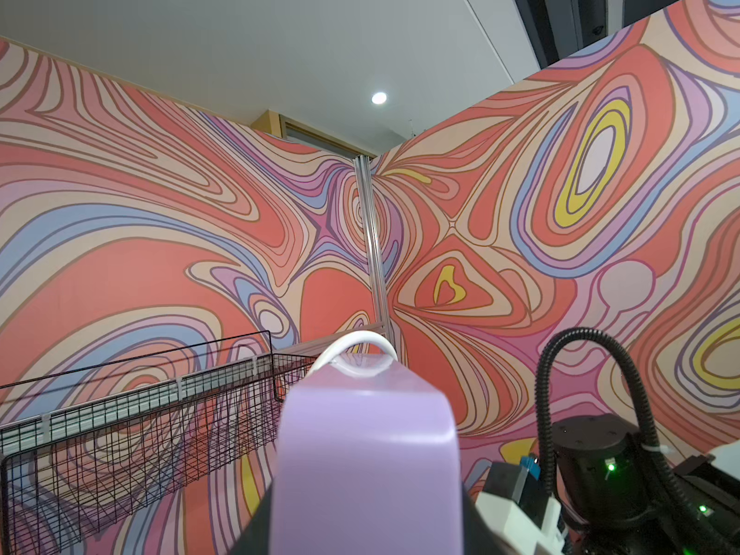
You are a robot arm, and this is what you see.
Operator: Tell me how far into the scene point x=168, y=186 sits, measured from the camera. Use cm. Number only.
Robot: 56.5
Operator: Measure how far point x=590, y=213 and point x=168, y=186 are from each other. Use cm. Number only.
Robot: 83.4
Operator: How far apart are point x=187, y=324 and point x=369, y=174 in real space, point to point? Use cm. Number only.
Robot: 67.2
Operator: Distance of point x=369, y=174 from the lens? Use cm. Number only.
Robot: 99.3
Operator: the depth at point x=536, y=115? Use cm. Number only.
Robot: 69.8
